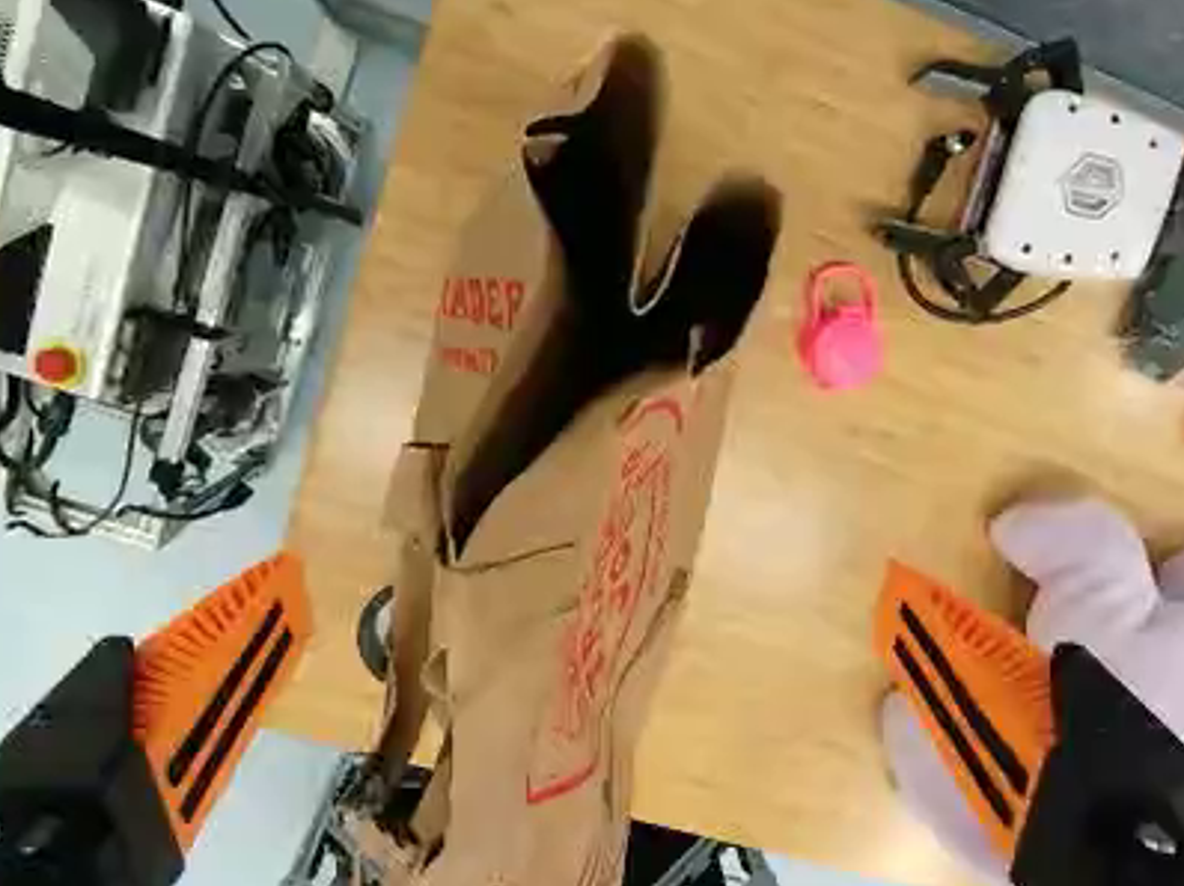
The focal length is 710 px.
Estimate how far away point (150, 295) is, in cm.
66.9
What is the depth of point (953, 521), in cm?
52.2
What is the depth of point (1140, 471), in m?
0.523
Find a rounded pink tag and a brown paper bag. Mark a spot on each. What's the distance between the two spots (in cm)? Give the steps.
Rounded pink tag: pixel (843, 352), depth ≈ 46.1 cm
Brown paper bag: pixel (504, 649), depth ≈ 19.2 cm
Difference in the image plane ≈ 21.3 cm
Depth difference = 46.1 - 19.2 = 26.9 cm
Straight-line distance = √(difference in the image plane² + depth difference²) = √(21.3² + 26.9²) = 34.3 cm
